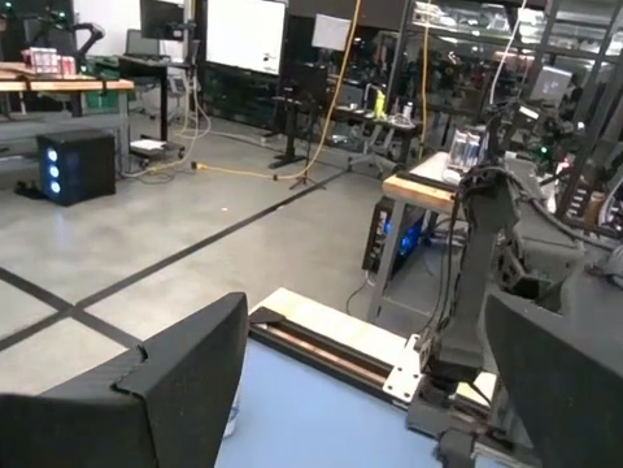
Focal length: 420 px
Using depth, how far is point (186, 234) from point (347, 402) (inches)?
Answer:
98.2
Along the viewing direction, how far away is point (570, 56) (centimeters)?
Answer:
320.9
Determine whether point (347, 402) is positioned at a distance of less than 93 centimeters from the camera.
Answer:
Yes
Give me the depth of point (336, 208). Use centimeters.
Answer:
388.1
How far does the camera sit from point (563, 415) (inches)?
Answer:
2.9
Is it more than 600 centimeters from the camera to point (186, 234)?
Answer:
No
